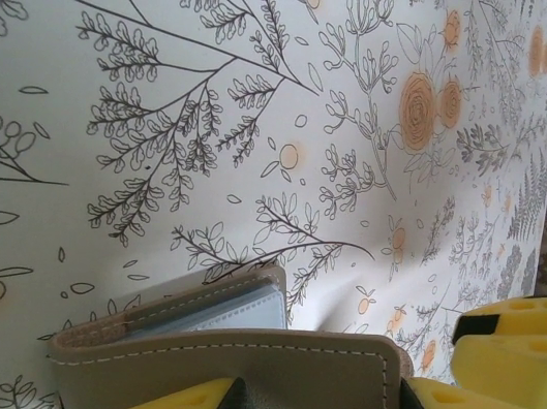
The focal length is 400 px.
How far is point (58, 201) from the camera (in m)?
0.090
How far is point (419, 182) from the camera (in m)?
0.222
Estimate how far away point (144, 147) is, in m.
0.103
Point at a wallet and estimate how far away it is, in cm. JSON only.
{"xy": [324, 387], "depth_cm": 8.8}
